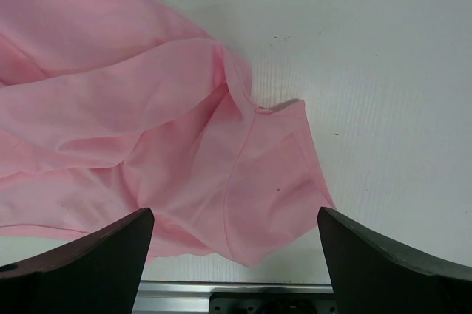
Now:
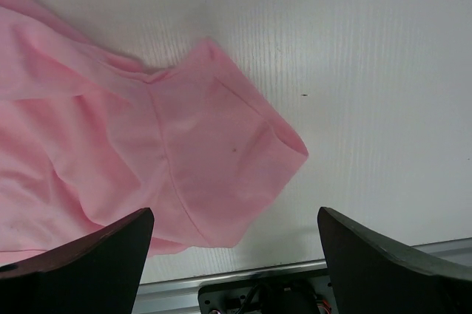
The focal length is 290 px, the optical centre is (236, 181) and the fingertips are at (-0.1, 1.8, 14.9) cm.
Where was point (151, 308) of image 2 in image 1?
[163, 307]
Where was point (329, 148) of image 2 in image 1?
[349, 182]
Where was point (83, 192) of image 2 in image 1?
[145, 181]
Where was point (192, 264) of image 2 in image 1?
[211, 269]
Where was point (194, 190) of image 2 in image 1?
[237, 208]
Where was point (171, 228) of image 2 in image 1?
[207, 232]
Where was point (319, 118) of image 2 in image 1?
[344, 155]
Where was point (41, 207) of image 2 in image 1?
[99, 189]
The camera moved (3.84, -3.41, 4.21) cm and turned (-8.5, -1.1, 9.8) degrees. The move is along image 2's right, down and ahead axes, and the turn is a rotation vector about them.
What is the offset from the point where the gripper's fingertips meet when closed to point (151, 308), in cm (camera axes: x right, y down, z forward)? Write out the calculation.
Match in image 1: (163, 307)
Lens distortion: small
Corrected for the turn = (163, 307) rotated by (8.5, 1.1, -9.8) degrees = (190, 268)
Shift in y = 268 - 308 = -40 px
Pixels from centre = 268 - 181 = 87 px
Depth = (focal length * move down - pixels from centre * move ahead) / shift = (290 * (-3.41) - 87 * 4.21) / (-40) = (-988.9 - 366.27) / (-40) = -1355.17 / (-40) = 33.9 cm
Right of the camera ≈ -10.1 cm
Down from the camera ≈ 15.1 cm
From the fingertips = (right, down, depth) - fingertips = (-10.1, 15.1, 33.9) - (-0.1, 1.8, 14.9) = (-10.0, 13.3, 19.0) cm
If I closed now, would that point be between the fingertips? no
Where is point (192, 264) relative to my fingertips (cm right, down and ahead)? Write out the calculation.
Match in image 1: (211, 269)
Lens distortion: small
Corrected for the turn = (211, 269) rotated by (8.5, 1.1, -9.8) degrees = (229, 226)
Shift in y = 226 - 264 = -38 px
Pixels from centre = 226 - 181 = 45 px
Depth = (focal length * move down - pixels from centre * move ahead) / shift = (290 * (-3.41) - 45 * 4.21) / (-38) = (-988.9 - 189.45) / (-38) = -1178.35 / (-38) = 31.0 cm
Right of the camera = (x - centre x) * depth / focal length = (192 - 236) * 31.0 / 290 = -4.7 cm
Down from the camera = (y - centre y) * depth / focal length = (264 - 181) * 31.0 / 290 = 8.9 cm
From the fingertips = (right, down, depth) - fingertips = (-4.7, 8.9, 31.0) - (-0.1, 1.8, 14.9) = (-4.6, 7.1, 16.1) cm
If I closed now, would that point be between the fingertips? no
